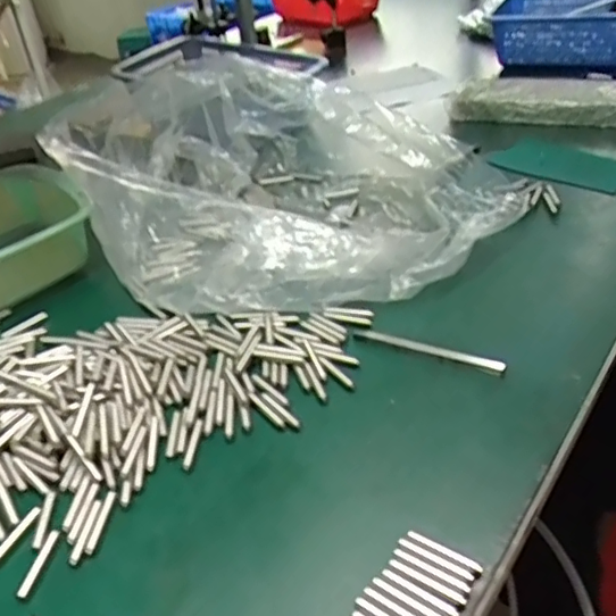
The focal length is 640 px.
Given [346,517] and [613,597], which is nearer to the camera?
[346,517]

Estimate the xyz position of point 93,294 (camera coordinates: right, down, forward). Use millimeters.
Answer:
(-270, -16, 801)

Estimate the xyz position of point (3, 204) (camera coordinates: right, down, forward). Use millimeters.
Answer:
(-391, -134, 820)

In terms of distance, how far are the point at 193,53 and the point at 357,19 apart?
877 millimetres

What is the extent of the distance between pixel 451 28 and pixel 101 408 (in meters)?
2.391

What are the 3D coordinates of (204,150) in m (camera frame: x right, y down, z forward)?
(-0.151, -0.229, 0.925)

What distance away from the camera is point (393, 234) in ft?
2.108

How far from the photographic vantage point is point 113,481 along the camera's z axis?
0.473 metres

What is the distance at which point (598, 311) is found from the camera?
0.700m

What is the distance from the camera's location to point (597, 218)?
0.774 m

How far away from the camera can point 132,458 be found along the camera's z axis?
1.595 feet

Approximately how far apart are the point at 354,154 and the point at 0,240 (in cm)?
48.8

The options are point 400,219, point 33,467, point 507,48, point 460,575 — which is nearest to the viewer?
point 460,575

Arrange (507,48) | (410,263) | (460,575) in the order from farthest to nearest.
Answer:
(507,48) > (410,263) > (460,575)

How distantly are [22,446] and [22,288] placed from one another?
0.243 meters

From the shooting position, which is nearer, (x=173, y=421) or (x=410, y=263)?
(x=173, y=421)

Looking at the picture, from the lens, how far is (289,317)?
62.3 centimetres

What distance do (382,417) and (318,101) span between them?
49.8 cm

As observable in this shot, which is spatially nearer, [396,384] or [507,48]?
[396,384]

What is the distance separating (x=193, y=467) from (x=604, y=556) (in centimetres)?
68.9

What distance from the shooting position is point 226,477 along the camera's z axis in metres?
0.466

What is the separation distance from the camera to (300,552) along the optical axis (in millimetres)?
400

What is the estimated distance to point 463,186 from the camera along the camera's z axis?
80.3 centimetres
